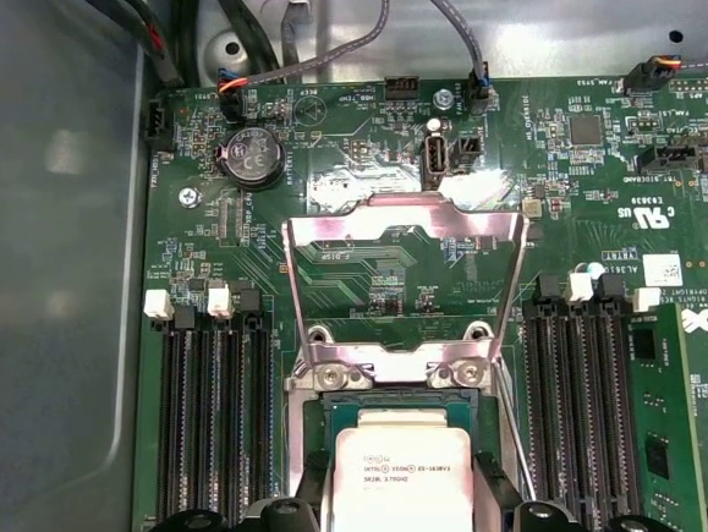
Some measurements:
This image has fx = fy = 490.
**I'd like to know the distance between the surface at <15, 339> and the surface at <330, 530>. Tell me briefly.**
Just about 96 millimetres.

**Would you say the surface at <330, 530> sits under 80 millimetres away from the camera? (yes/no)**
No.

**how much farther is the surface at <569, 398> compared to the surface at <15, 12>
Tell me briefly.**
I'd say 41 millimetres.

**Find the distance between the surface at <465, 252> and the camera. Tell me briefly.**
About 172 millimetres from the camera.

